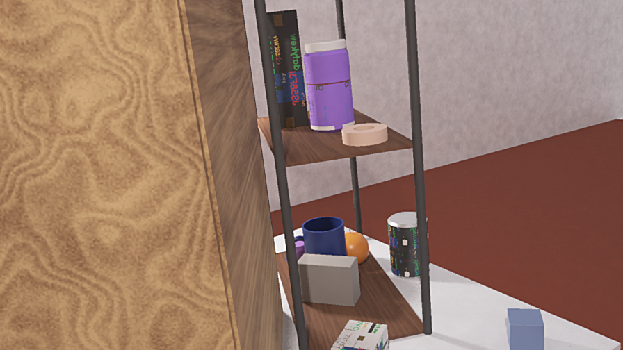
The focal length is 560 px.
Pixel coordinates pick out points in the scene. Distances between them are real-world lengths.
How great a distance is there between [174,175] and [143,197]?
2.9cm

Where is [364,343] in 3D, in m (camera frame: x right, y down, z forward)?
(0.071, 0.225, 0.744)

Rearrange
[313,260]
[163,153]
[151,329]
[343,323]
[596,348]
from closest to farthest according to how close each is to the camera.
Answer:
[163,153] → [151,329] → [596,348] → [343,323] → [313,260]

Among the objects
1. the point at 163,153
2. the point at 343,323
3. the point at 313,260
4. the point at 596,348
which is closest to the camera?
the point at 163,153

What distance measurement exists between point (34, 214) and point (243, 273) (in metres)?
0.188

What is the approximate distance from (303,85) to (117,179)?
1.981ft

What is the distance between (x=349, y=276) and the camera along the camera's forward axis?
94.0cm

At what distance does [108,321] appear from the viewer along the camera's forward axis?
0.433 meters

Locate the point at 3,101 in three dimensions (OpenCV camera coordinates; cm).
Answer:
(-21.2, -5.1, 38.4)

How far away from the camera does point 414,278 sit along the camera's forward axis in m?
1.040

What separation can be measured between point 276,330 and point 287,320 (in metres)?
0.151

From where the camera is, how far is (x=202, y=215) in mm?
412

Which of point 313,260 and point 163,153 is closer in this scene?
point 163,153

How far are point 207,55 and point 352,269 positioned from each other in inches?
22.68

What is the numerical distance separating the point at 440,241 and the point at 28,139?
253.4cm

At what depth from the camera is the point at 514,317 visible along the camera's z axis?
80.3 centimetres

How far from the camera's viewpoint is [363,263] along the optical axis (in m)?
1.114

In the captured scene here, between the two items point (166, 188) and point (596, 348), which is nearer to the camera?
point (166, 188)

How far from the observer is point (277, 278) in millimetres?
923

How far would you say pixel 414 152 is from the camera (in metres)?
0.785

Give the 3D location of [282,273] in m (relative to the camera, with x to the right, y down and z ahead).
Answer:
(-0.058, 0.196, 1.111)

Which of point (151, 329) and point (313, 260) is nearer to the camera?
point (151, 329)

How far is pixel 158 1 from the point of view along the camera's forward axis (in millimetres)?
370
